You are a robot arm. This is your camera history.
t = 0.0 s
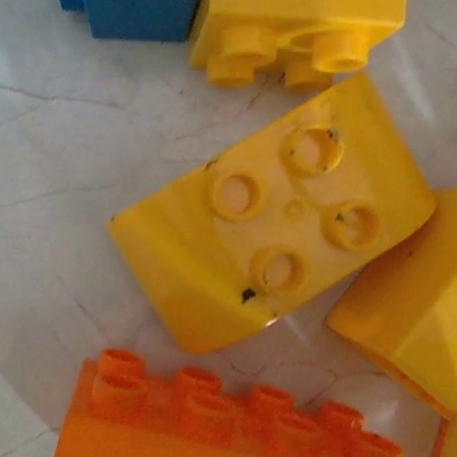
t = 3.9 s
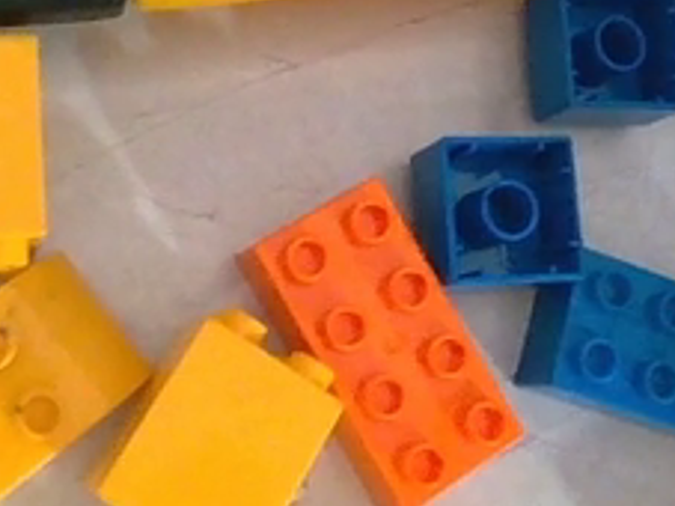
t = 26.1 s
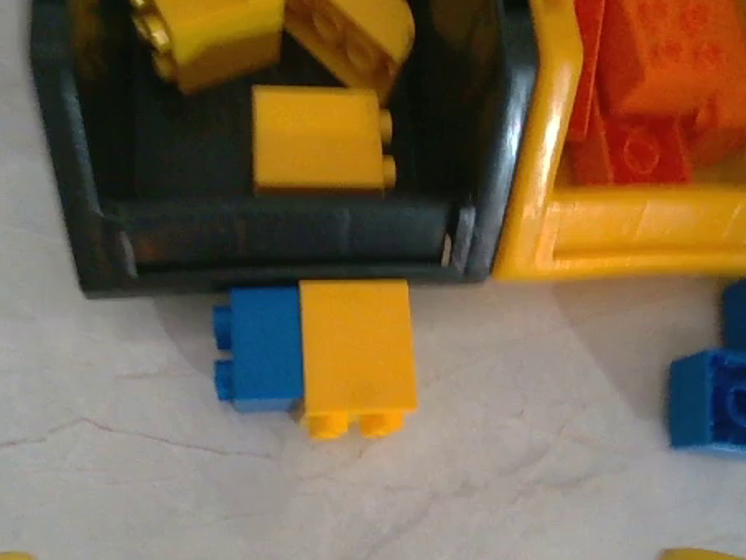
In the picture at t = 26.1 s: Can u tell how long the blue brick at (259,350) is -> 0.034 metres
